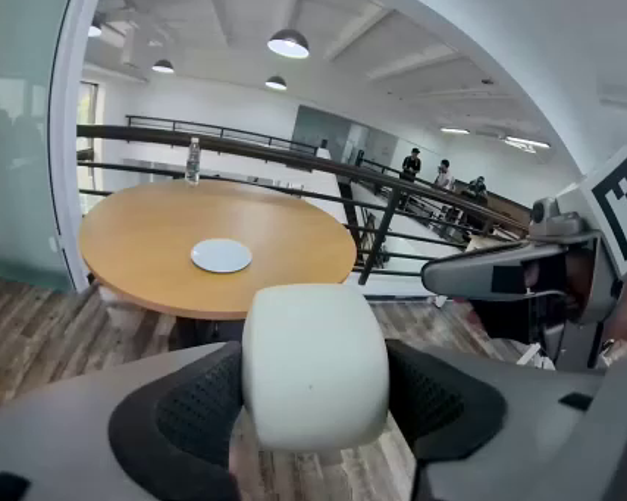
The picture puts pixel <106, 212> at a depth of 1.8 ft.
The z-distance from the camera to pixel <423, 69> is 13.0 ft.
The white rounded block located at <314, 363> has a depth from the camera of 0.2 ft.
The distance from the camera to pixel <245, 291> comes out to 1.5 ft.
